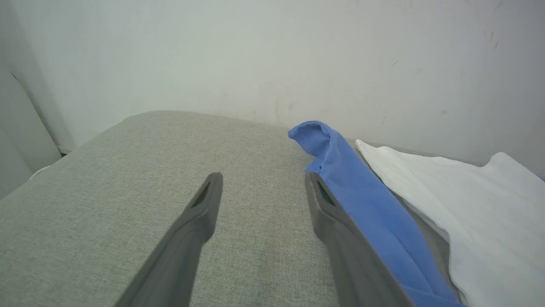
How far off is the pale wall at (273, 55) from whoever took this picture? No need to be exact.
=> 48 cm
From this vantage point, how far off is the spot at (151, 12)? No need to be exact.
=> 46 cm
which is nearer, the spot at (390, 47) or the spot at (197, 165)
=> the spot at (197, 165)
In this picture, how far from the camera is the spot at (172, 153)? No need to be exact.
=> 29 cm
In terms of distance from the camera, by what margin does the spot at (148, 174) exceed the spot at (137, 205)? No need to be exact.
=> 4 cm
How much distance lies between the pale wall at (273, 55) and the spot at (326, 82), point to point? No need to be exact.
=> 14 cm
Please tell me the depth of the spot at (326, 82) as seen from the camera. No need to be exact.
=> 49 cm
